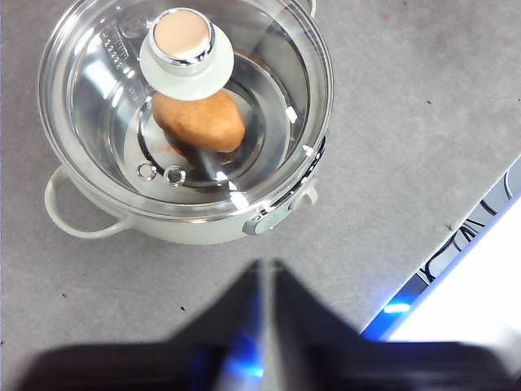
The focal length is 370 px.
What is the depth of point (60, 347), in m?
0.385
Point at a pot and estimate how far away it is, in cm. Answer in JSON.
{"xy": [269, 215], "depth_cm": 32.2}
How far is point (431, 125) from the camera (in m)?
0.471
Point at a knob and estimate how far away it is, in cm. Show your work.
Pixel: (185, 44)
Opposite edges: (147, 36), (230, 77)
Apparent size = √((230 − 147)² + (77 − 36)²) = 93 px
Physical size ≈ 6.4 cm
Depth = focal length × physical size / apparent size = 370 × 6.4 / 93 = 25.5 cm
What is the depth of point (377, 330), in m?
0.408
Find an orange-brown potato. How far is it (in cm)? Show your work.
Pixel: (199, 121)
Opposite edges: (158, 124), (242, 121)
Apparent size = √((242 − 158)² + (124 − 121)²) = 84 px
Physical size ≈ 8.4 cm
Depth = focal length × physical size / apparent size = 370 × 8.4 / 84 = 37.0 cm
